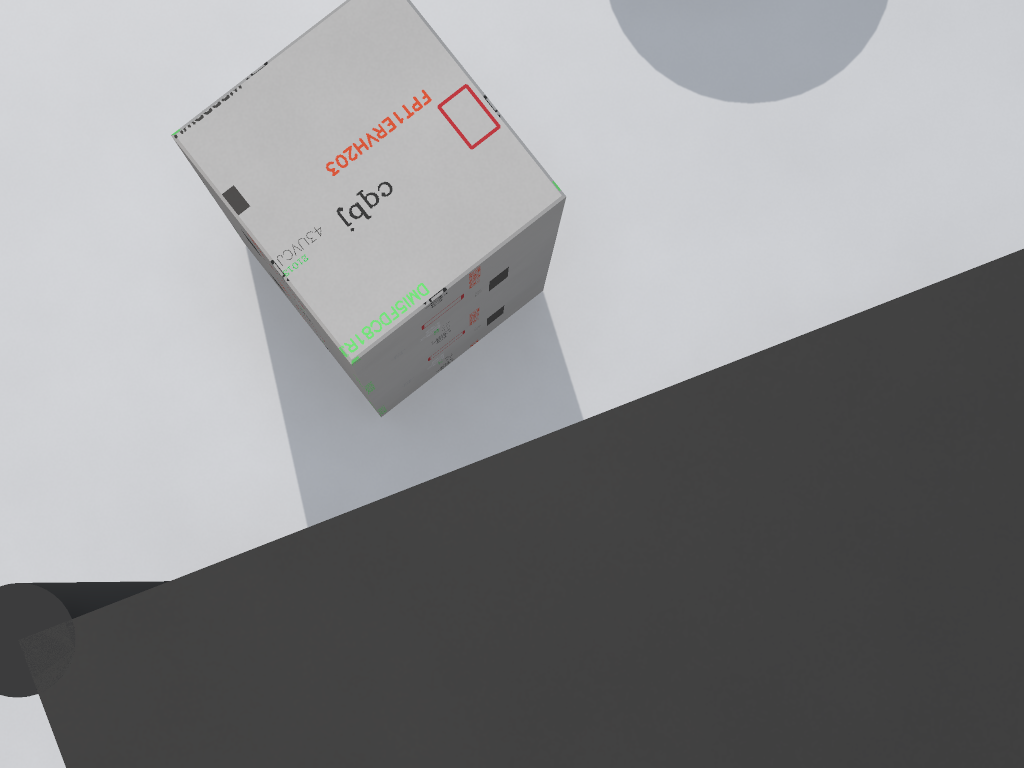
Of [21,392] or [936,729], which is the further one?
[21,392]

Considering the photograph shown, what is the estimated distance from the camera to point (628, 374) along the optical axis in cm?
76.4

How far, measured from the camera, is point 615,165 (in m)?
0.77

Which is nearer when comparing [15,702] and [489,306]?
[489,306]

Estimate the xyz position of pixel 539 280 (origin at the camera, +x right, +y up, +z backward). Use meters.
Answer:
(0.008, 0.031, -0.724)

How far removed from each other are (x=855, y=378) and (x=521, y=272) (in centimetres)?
32.0

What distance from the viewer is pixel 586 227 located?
2.518 feet

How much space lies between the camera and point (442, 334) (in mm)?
662

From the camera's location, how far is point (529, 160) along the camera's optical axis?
57.6 centimetres

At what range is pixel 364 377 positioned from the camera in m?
0.62

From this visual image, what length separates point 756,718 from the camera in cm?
34.5

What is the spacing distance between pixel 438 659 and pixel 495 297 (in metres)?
0.34

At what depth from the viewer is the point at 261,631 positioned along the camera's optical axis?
0.34 metres

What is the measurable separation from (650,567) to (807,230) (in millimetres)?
436

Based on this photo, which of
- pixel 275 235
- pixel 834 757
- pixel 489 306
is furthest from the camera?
pixel 489 306

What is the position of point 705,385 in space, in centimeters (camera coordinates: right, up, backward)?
(2.8, 0.0, -34.8)

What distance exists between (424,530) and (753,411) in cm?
5.0
